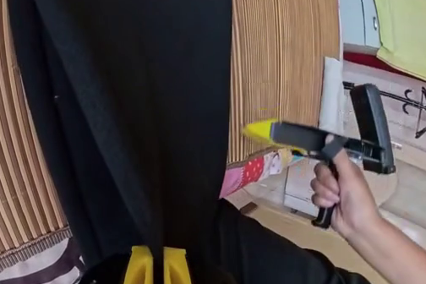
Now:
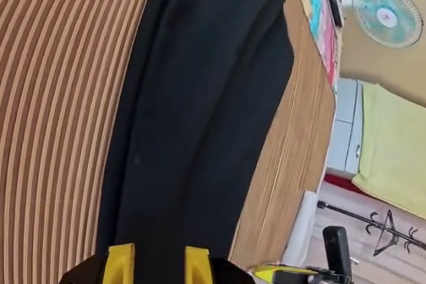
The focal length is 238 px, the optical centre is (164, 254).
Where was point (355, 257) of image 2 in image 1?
[397, 141]
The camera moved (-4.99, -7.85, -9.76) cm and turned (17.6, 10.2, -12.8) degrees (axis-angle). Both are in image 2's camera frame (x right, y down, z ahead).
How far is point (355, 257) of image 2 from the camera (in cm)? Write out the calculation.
Same point in image 1: (397, 141)
Lens distortion: too large to triangulate
Estimated depth ≈ 198.1 cm
